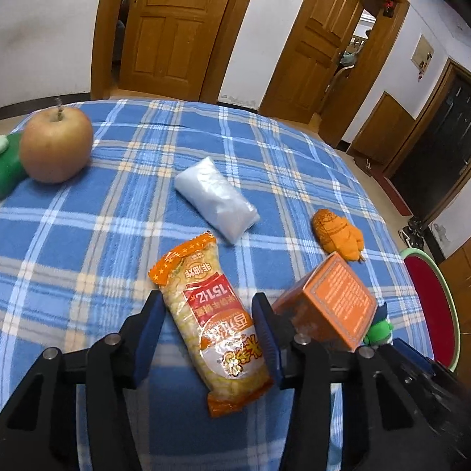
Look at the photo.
is the white packet at [204, 187] over 19 mm wide
Answer yes or no. yes
What is the depth value of the white packet at [204, 187]? Use millimetres. Number only. 161
Report the depth value at the yellow-orange snack packet at [214, 324]. Use millimetres. Number only. 106
